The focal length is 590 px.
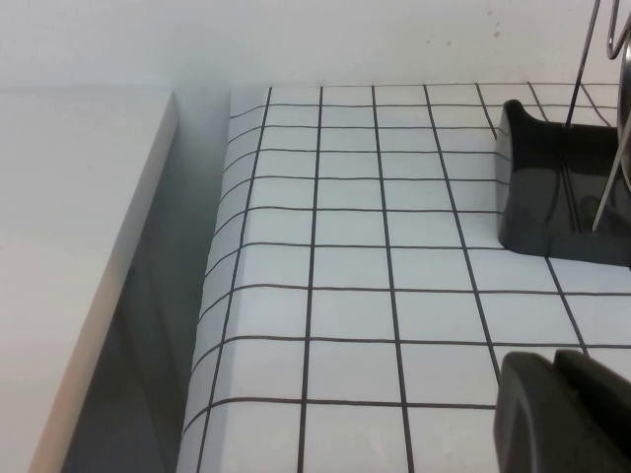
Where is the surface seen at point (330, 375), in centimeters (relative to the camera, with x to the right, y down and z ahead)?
(1.0, 7.2, 32.4)

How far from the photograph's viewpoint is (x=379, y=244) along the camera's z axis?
0.40 m

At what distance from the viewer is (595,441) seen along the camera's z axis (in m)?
0.08

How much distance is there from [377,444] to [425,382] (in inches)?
1.81

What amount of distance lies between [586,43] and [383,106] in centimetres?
19.2

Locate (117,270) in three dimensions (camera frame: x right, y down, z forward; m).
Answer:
(-0.131, 0.018, 0.405)

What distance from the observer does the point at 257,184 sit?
45.2 cm

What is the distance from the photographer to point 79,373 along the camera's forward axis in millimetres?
338

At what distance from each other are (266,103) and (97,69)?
0.576ft

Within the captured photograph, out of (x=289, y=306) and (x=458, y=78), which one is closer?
(x=289, y=306)

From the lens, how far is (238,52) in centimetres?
56.6

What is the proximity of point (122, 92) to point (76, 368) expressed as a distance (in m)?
0.33

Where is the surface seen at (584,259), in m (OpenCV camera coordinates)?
(0.175, 0.010, 0.387)

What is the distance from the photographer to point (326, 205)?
0.43m

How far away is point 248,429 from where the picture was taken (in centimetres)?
30.1

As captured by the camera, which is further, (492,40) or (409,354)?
(492,40)

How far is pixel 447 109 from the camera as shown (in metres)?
0.53

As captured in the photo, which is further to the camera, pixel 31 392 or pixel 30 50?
pixel 30 50

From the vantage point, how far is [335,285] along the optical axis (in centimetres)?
37.4

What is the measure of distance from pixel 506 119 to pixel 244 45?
252 mm

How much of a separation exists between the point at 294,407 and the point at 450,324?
0.10 meters
